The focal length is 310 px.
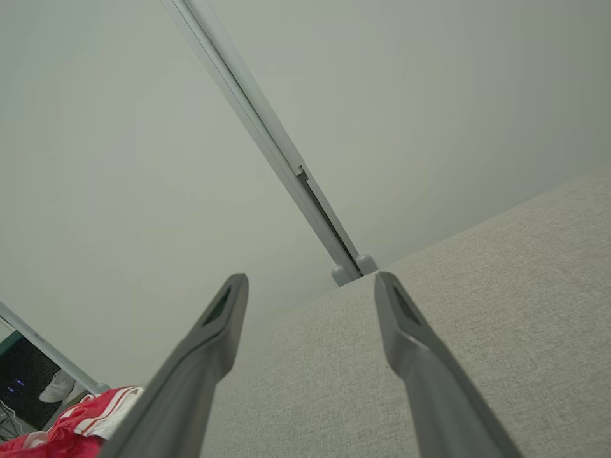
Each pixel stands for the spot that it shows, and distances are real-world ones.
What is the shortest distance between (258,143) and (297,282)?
0.353 m

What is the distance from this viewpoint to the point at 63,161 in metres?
0.736

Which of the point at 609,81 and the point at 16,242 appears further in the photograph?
the point at 16,242

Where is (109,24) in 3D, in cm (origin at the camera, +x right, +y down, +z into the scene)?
(-37.8, -39.5, 62.0)

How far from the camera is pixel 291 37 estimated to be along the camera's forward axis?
1.973 feet

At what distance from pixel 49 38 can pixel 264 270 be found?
65.9 cm

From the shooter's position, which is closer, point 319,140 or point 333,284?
point 319,140

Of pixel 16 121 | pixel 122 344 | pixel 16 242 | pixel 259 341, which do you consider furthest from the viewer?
pixel 122 344

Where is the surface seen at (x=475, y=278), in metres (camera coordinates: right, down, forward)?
(0.168, 0.049, 0.305)

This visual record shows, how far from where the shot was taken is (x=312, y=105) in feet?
2.105

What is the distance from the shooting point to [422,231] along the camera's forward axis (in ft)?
2.354

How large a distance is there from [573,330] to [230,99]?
651 millimetres

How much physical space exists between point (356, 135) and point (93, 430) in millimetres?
656

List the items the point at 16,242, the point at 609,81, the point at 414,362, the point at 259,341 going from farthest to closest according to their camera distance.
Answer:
the point at 16,242
the point at 609,81
the point at 259,341
the point at 414,362

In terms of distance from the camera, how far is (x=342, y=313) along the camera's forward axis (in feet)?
1.254

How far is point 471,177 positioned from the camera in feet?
2.167

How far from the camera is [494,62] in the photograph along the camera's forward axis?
57.9cm

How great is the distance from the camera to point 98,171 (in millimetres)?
739

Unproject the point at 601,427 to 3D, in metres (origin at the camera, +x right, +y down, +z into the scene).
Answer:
(0.159, 0.106, 0.153)

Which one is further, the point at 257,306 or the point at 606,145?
the point at 257,306

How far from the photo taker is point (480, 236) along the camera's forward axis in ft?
1.214

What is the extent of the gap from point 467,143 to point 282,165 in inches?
14.95

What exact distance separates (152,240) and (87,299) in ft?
1.043
